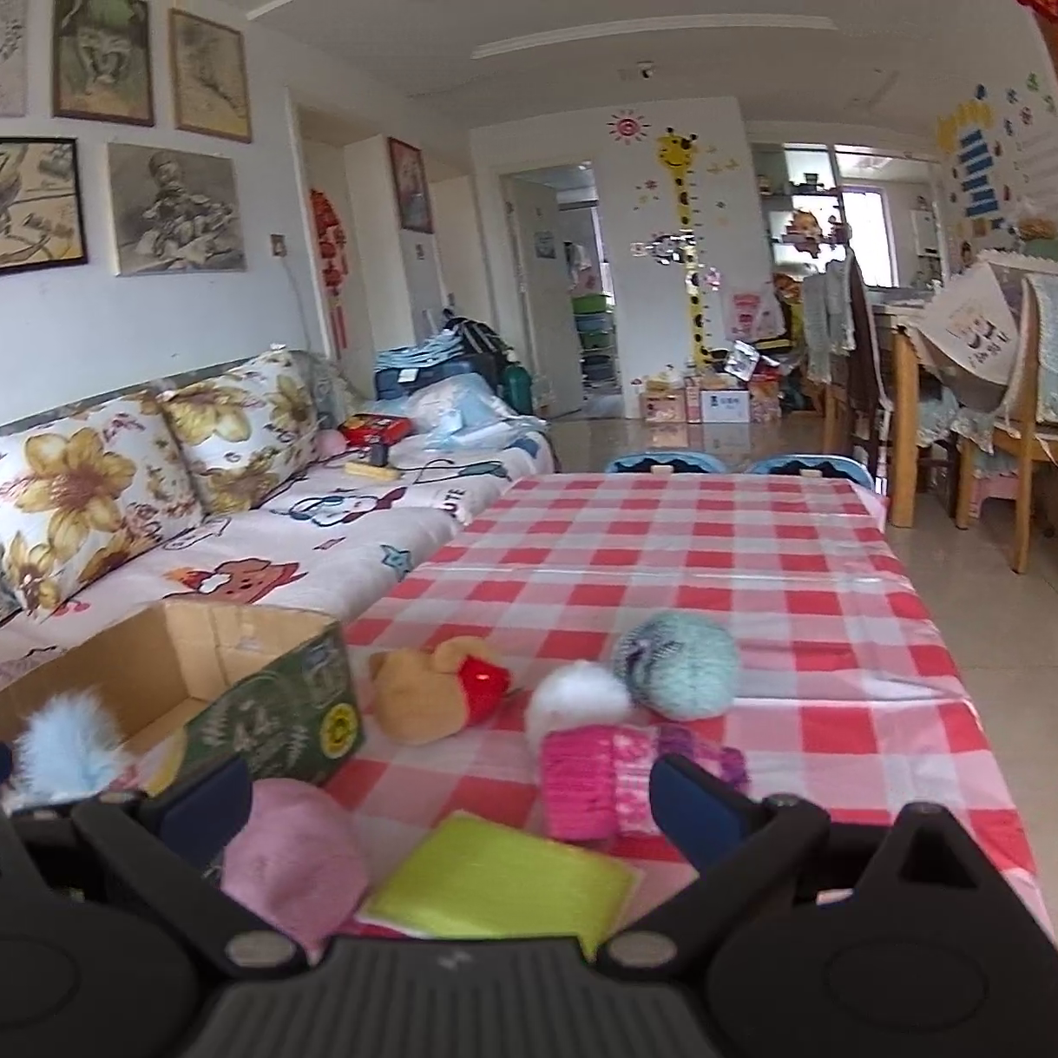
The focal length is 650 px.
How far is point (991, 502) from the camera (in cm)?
184.7
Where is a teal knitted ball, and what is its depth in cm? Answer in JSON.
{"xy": [680, 667], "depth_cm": 40.6}
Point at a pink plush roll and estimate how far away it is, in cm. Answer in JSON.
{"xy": [294, 866], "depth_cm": 26.5}
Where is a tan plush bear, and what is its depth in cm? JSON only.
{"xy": [435, 694], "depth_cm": 41.4}
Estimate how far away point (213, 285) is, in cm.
173.1
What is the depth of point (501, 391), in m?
2.052
